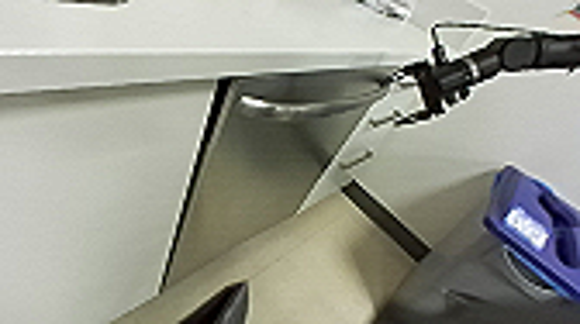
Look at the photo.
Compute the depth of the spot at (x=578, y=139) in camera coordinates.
about 107.9cm
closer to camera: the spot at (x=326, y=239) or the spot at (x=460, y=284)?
the spot at (x=460, y=284)
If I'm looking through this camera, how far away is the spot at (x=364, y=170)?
about 164.3cm
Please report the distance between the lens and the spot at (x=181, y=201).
about 64.4cm
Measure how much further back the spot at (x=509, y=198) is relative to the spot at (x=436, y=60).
about 22.9cm
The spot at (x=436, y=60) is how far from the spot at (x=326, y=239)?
about 98.3cm
